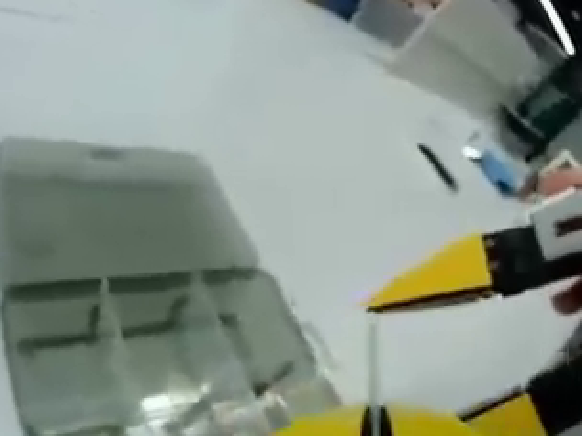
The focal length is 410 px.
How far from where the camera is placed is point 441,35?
105.6 cm

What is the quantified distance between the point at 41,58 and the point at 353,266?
0.380 m

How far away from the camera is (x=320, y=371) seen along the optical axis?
8.65 inches

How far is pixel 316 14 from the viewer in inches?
44.08

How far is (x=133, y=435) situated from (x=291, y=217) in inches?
9.80

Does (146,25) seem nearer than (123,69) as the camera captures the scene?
No

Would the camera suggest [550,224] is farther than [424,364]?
No

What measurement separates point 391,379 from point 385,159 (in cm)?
38.4

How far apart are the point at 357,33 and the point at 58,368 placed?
1323mm

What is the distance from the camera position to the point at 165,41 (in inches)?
19.04

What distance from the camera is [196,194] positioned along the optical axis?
0.309 metres

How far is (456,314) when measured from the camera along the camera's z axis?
422mm

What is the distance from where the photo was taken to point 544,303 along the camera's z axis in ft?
1.972

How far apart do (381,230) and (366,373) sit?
20.1 cm

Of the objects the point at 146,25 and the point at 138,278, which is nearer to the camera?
the point at 138,278

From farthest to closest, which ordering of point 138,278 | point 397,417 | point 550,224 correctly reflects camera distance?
point 138,278 > point 550,224 > point 397,417

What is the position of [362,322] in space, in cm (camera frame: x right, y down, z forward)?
(6.0, 8.9, 33.6)

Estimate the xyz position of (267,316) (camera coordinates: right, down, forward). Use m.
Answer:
(-0.016, 0.061, 0.248)

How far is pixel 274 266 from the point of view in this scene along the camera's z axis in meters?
0.327

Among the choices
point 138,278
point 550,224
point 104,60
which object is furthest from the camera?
point 104,60

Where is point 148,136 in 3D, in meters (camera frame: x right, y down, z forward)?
(-0.131, -0.072, 0.347)

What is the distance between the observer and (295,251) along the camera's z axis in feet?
1.162

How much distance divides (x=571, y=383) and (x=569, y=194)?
0.076 metres
